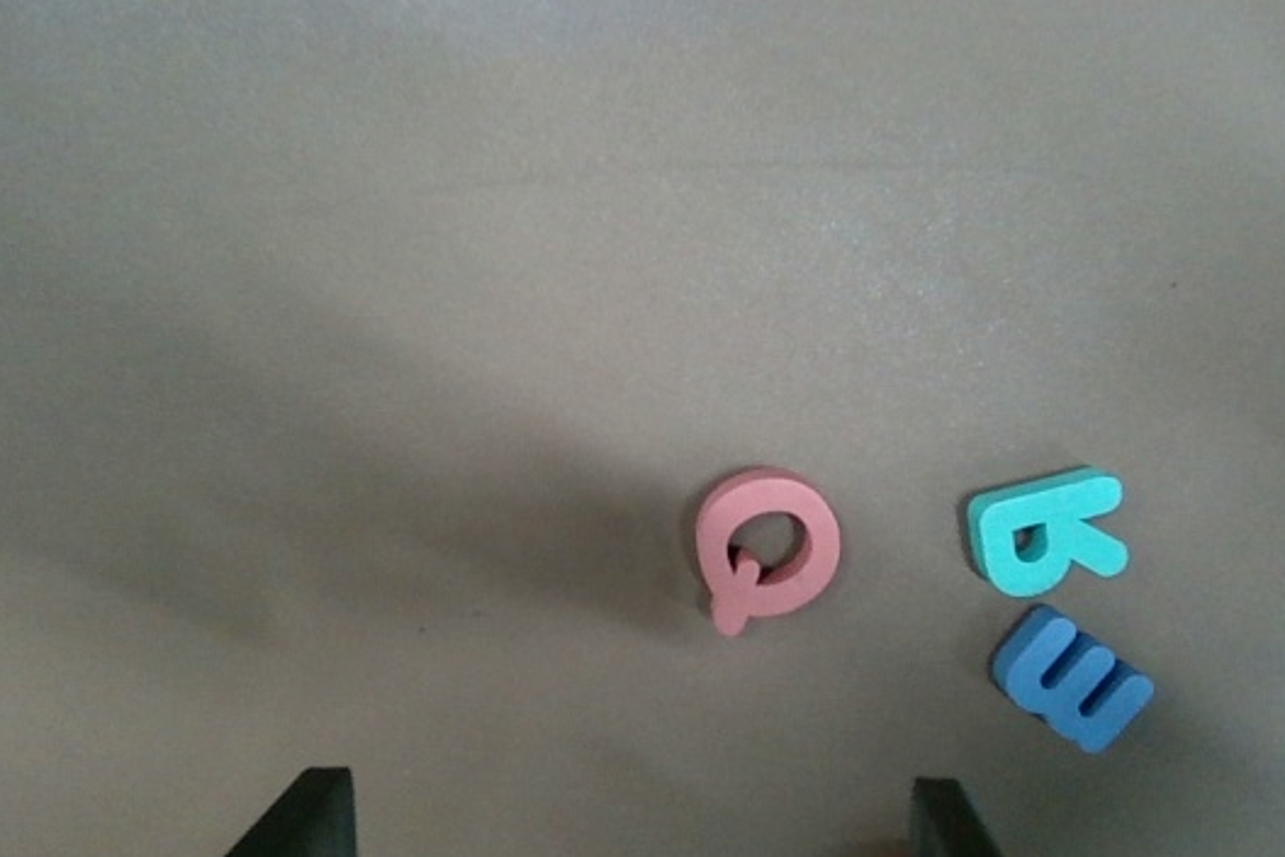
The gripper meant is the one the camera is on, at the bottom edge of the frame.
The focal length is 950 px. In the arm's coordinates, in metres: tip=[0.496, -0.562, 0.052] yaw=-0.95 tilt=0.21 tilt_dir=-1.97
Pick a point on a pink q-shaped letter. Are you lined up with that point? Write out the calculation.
Pink q-shaped letter: at (762, 546)
Where the gripper would land: (620, 664)
Offset right in the image ≈ 0.034 m
Offset up in the image ≈ 0.027 m
Image right, in the arm's axes = (cos(yaw), sin(yaw)) = (cos(-0.95), sin(-0.95)) = (0.582, -0.813)
Image up, in the arm's axes = (-sin(yaw), cos(yaw)) = (0.813, 0.582)
Move = offset right × image right + offset up × image up = 0.034 × (0.582, -0.813) + 0.027 × (0.813, 0.582) = (0.042, -0.012) m
Target = tip + move = (0.496, -0.562) + (0.042, -0.012) = (0.538, -0.574) m
Distance to move = √(0.042² + (-0.012)²) = 0.044 m
Lined up (within 0.02 m)? 0.044 ≥ 0.02, so no
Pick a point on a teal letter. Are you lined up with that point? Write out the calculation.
Teal letter: at (1042, 527)
Where the gripper would land: (620, 664)
Offset right in the image ≈ 0.098 m
Offset up in the image ≈ 0.031 m
Image right, in the arm's axes = (cos(yaw), sin(yaw)) = (cos(-0.95), sin(-0.95)) = (0.582, -0.813)
Image up, in the arm's axes = (-sin(yaw), cos(yaw)) = (0.813, 0.582)
Move = offset right × image right + offset up × image up = 0.098 × (0.582, -0.813) + 0.031 × (0.813, 0.582) = (0.082, -0.062) m
Target = tip + move = (0.496, -0.562) + (0.082, -0.062) = (0.578, -0.624) m
Distance to move = √(0.082² + (-0.062)²) = 0.103 m
Lined up (within 0.02 m)? 0.103 ≥ 0.02, so no
